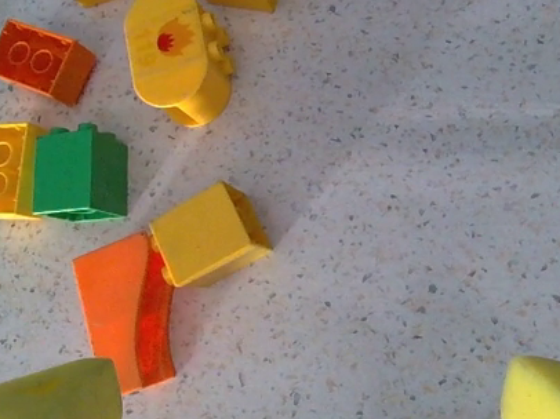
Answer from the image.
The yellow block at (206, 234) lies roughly 143 millimetres from the fingertips.
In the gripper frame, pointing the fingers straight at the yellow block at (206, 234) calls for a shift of 42 millimetres left and 48 millimetres down.
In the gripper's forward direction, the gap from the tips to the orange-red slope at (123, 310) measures 115 millimetres.
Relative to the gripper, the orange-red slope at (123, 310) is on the left.
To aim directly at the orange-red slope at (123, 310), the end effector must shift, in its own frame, down.
